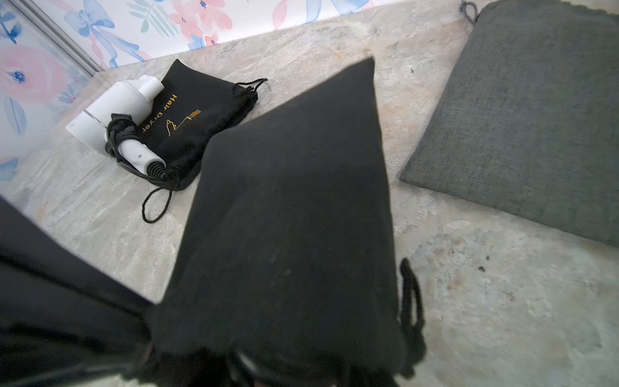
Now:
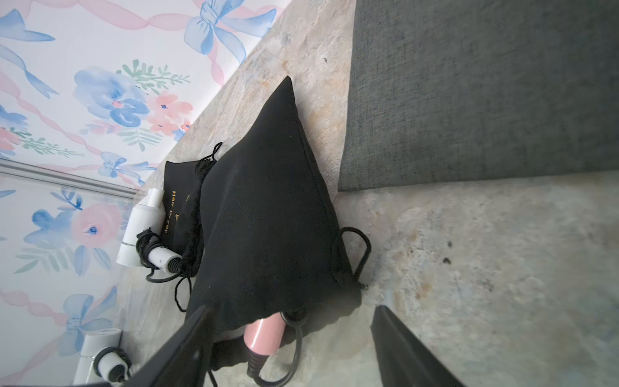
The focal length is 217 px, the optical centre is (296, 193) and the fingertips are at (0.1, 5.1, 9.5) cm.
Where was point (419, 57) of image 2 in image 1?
[513, 113]
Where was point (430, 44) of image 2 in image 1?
[525, 109]
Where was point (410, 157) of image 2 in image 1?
[485, 180]
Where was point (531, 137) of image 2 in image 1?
[584, 206]
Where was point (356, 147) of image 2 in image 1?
[434, 152]
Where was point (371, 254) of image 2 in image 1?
[413, 242]
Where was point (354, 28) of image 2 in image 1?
[462, 61]
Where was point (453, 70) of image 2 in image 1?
[538, 136]
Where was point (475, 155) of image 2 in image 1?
[540, 201]
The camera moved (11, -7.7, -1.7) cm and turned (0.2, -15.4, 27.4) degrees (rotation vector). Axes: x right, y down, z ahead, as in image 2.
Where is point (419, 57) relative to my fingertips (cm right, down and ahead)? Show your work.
Same point in image 1: (513, 113)
Lens distortion: small
Corrected for the turn = (513, 113) rotated by (-0.2, 15.4, -27.4) degrees = (574, -56)
Shift in x = 574 - 419 = 155 px
Pixels from centre = 574 - 296 = 278 px
Depth = (focal length * move right - pixels from centre * move ahead) / shift = (217 * 11 - 278 * (-1.7)) / 155 = (2387 - (-472.6)) / 155 = 2859.6 / 155 = 18.4 cm
Right of the camera ~ 10.5 cm
Down from the camera ~ -10.7 cm
From the fingertips = (right, down, depth) - fingertips = (10.5, -10.7, 18.4) - (0.1, 5.1, 9.5) = (10.4, -15.8, 8.9) cm
Would the fingertips close on that exact spot? no
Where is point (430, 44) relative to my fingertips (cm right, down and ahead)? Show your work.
Same point in image 1: (525, 109)
Lens distortion: small
Corrected for the turn = (525, 109) rotated by (-0.2, 15.4, -27.4) degrees = (591, -73)
Shift in x = 591 - 430 = 161 px
Pixels from centre = 591 - 296 = 295 px
Depth = (focal length * move right - pixels from centre * move ahead) / shift = (217 * 11 - 295 * (-1.7)) / 161 = (2387 - (-501.5)) / 161 = 2888.5 / 161 = 17.9 cm
Right of the camera ~ 11.1 cm
Down from the camera ~ -11.5 cm
From the fingertips = (right, down, depth) - fingertips = (11.1, -11.5, 17.9) - (0.1, 5.1, 9.5) = (11.0, -16.6, 8.4) cm
Would the fingertips close on that exact spot? no
